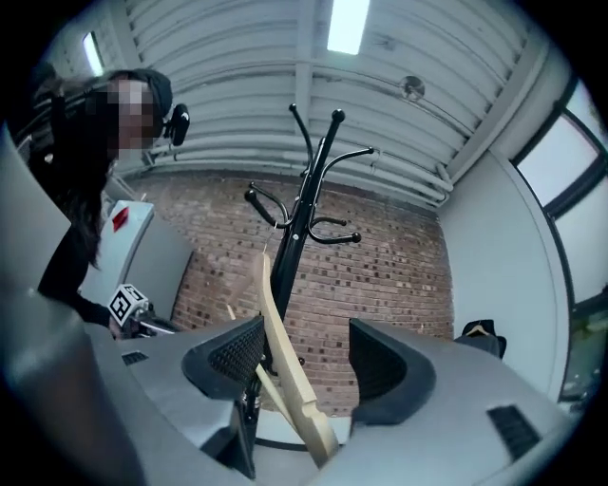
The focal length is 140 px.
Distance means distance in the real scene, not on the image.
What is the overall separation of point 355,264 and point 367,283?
7.19 inches

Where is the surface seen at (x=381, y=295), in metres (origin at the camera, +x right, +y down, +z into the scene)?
(0.631, 0.426, 1.067)

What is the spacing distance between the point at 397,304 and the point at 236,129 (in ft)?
8.075

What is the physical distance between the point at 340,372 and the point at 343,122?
2.213m

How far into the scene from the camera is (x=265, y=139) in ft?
3.688

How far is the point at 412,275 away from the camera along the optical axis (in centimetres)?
114.7

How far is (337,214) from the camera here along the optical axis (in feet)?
4.392

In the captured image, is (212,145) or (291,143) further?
(212,145)

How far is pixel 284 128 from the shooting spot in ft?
4.339

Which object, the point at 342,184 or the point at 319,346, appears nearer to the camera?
the point at 319,346

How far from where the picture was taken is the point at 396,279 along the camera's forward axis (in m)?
1.125

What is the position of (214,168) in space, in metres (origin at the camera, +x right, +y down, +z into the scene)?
(-1.142, -0.957, 1.515)

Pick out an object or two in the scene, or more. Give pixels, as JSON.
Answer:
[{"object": "hanger", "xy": [284, 351]}]

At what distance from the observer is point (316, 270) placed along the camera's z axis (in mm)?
1117

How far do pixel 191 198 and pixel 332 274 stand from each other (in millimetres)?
1666

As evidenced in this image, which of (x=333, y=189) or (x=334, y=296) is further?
(x=333, y=189)

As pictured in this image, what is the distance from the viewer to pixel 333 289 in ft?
3.505

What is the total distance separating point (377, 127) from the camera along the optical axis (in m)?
1.140
